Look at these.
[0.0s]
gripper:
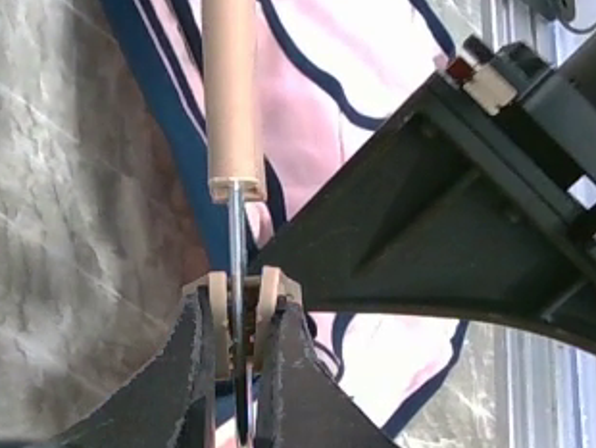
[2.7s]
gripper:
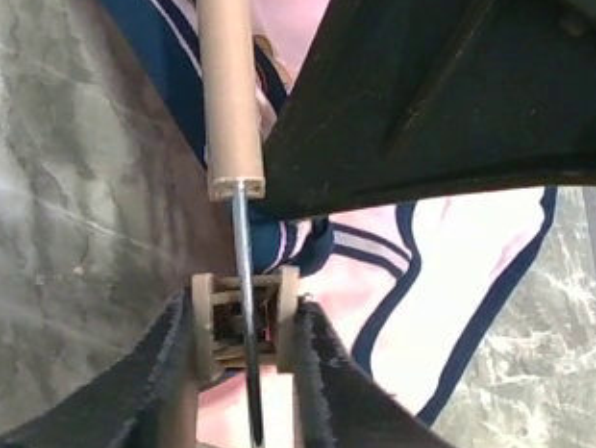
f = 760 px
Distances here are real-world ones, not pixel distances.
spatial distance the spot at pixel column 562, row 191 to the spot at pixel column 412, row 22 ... 19.0 cm.
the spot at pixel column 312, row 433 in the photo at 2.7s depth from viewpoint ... 8.3 cm.
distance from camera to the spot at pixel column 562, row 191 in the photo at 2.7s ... 31.1 cm.
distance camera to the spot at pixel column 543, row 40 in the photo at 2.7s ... 13.3 cm.
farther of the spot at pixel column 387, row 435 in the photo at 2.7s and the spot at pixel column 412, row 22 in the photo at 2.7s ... The spot at pixel column 412, row 22 in the photo at 2.7s.
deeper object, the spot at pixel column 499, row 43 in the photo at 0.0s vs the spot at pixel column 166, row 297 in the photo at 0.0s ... The spot at pixel column 499, row 43 in the photo at 0.0s.
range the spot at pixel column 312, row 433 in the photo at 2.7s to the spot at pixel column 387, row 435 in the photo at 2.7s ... 0.8 cm.
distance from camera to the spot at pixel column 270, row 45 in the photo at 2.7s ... 23.6 cm.
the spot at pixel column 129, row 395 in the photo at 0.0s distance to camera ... 9.4 cm.
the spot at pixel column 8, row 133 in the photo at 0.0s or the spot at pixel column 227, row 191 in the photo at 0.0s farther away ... The spot at pixel column 8, row 133 in the photo at 0.0s.
